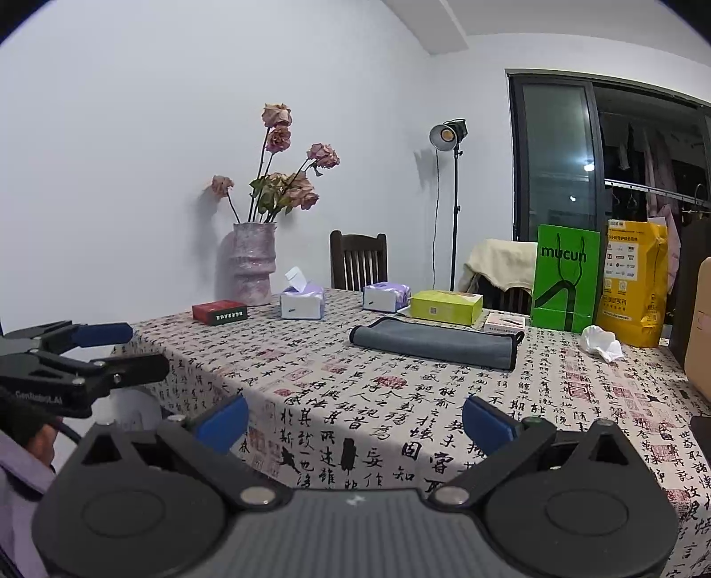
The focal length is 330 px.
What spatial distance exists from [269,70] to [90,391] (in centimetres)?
122.8

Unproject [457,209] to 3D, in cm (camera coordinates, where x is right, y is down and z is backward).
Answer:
(65.6, -72.7, -200.9)

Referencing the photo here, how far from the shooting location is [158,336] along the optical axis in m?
0.610

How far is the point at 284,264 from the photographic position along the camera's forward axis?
3.867 feet

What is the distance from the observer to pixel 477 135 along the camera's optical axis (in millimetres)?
2007

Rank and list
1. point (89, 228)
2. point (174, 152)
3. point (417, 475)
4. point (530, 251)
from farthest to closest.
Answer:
point (530, 251) > point (174, 152) > point (89, 228) > point (417, 475)

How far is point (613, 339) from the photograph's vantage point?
20.35 inches

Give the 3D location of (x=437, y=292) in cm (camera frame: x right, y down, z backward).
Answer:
(22.7, -8.0, -92.0)

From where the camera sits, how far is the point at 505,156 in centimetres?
194.7

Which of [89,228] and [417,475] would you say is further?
[89,228]

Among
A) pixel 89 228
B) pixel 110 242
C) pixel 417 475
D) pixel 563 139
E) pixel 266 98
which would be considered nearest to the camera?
pixel 417 475

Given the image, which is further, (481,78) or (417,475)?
(481,78)

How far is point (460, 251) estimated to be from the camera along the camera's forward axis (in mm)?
2134

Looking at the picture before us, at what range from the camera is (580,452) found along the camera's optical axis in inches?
2.47

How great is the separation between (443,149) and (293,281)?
1.612m

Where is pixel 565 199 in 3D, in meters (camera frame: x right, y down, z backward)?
(1.477, -0.860, -1.897)

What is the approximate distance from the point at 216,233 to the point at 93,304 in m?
0.423

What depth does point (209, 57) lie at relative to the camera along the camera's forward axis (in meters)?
0.706

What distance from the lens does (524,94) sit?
1810mm

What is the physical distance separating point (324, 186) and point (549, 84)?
2016 millimetres

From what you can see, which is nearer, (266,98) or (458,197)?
(266,98)

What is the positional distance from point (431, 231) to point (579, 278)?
1.517 metres

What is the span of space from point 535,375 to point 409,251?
160.6 cm
